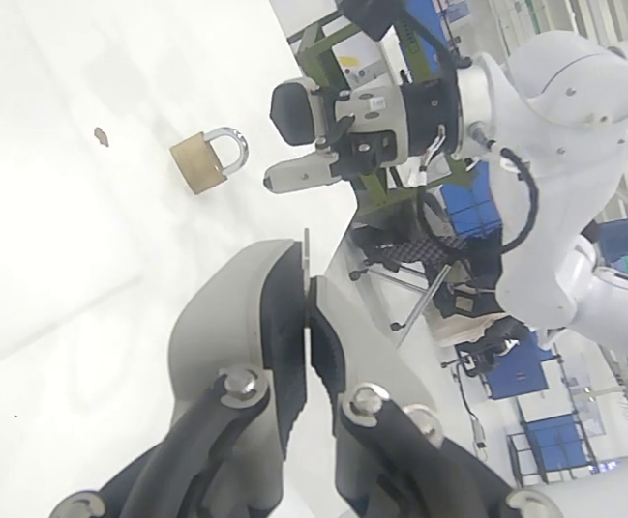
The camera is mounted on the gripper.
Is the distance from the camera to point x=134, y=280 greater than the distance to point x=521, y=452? no
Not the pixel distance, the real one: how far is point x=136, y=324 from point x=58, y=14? 22.6 centimeters
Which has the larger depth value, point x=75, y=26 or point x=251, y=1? point x=251, y=1
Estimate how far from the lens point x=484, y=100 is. 33.8 centimeters
